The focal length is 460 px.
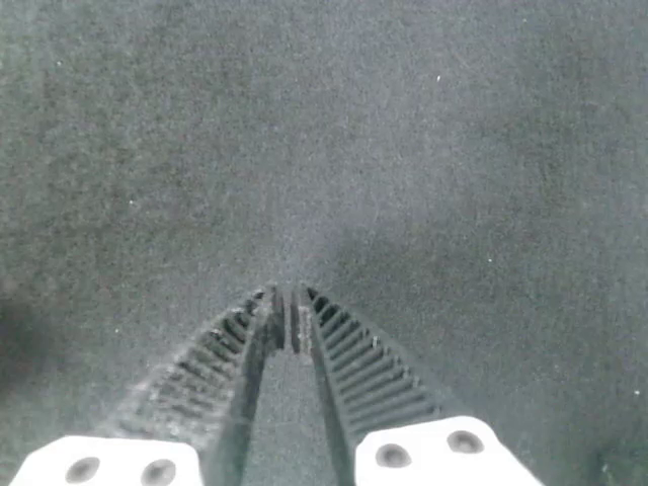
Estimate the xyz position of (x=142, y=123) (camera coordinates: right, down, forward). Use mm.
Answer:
(-69, -45, 181)

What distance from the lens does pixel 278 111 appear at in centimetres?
18.3

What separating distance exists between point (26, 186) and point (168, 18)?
0.282 feet

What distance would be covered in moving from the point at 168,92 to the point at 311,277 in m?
0.09

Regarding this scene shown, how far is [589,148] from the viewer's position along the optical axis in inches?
7.54

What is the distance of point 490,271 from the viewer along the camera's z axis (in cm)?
18.5

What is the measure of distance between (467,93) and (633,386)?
0.13 m

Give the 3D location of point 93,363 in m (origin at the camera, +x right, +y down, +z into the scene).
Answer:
(-0.085, 0.048, 0.174)

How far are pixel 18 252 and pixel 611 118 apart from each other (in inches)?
9.54

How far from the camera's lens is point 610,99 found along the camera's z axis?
0.638 feet

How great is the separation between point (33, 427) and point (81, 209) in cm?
8.2

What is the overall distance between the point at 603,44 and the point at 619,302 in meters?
0.11

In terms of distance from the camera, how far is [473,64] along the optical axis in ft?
0.63

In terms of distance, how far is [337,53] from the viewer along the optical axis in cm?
18.7

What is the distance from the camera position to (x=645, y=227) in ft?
0.61

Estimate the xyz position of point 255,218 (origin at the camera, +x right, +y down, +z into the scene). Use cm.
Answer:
(-2.4, -0.7, 17.7)

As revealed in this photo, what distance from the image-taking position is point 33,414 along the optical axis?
0.561ft

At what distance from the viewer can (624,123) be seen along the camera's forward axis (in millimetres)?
193
